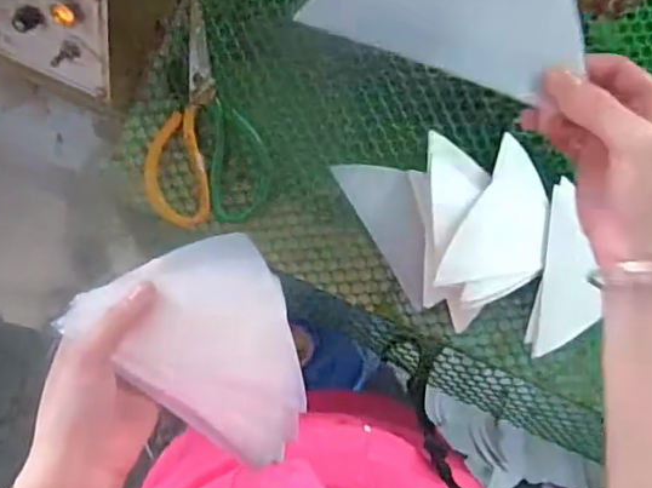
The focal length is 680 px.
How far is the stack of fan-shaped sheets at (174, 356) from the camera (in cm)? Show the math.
Edges: (73, 298), (285, 450)
True span ≈ 15.1 cm
Span in the image = √((285 - 73)² + (450 - 298)²) = 261 px
Depth = focal length · true span / span in the image = 680 · 15.1 / 261 = 39.3 cm
